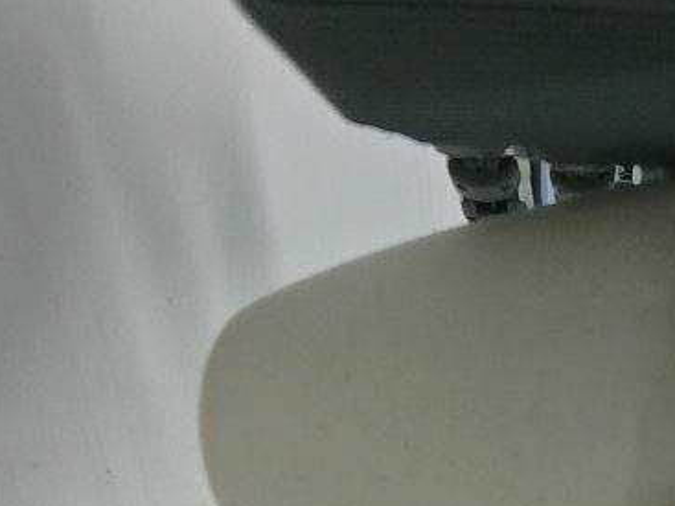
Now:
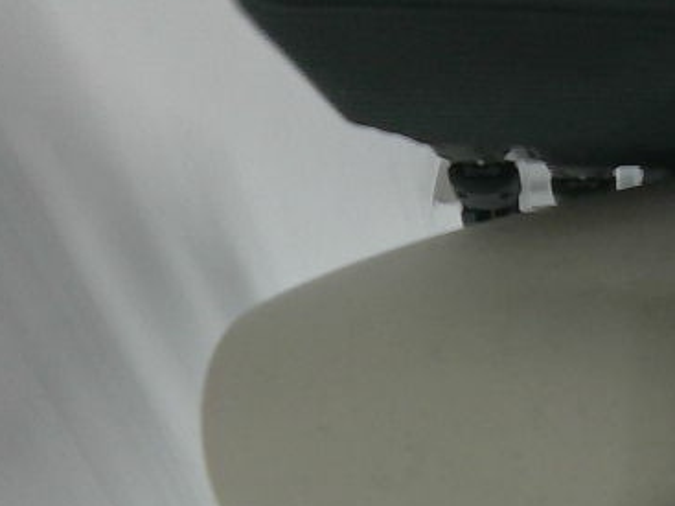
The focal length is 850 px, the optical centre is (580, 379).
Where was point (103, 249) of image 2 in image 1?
out of view
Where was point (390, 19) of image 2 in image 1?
on the gripper
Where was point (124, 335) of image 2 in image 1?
out of view
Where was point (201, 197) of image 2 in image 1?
out of view
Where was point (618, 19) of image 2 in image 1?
on the gripper
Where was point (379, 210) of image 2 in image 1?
out of view
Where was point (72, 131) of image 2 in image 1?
out of view
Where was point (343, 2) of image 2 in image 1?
on the gripper
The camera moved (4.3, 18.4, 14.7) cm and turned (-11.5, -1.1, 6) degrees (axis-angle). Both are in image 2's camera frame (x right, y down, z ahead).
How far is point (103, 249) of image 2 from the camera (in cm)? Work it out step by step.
Match in image 1: out of view, so can't triangulate
Estimated depth ~ 25.7 cm
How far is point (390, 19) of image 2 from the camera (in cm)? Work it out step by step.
Match in image 1: it moves with the camera, so can't triangulate
Estimated depth ~ 8.0 cm
